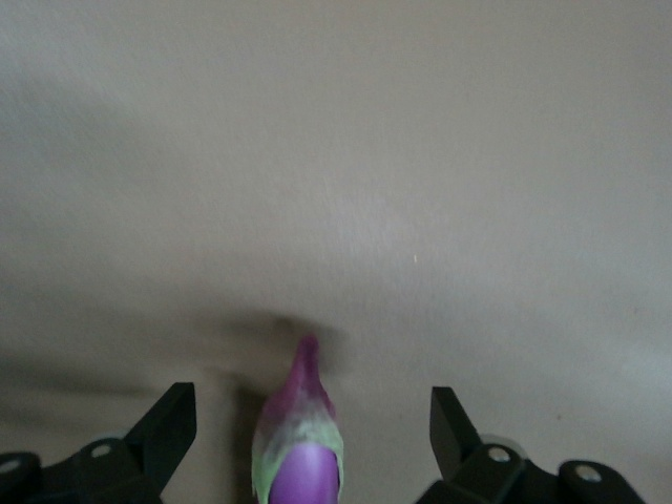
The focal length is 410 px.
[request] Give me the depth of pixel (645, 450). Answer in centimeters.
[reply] 25.7 cm
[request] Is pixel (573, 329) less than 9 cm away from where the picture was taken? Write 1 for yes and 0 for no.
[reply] 0
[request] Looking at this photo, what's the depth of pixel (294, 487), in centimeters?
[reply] 13.6 cm
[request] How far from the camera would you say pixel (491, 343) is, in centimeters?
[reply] 20.8 cm
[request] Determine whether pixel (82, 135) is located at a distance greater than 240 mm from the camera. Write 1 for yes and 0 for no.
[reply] 0
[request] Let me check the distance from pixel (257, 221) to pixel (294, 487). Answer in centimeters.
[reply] 9.9 cm
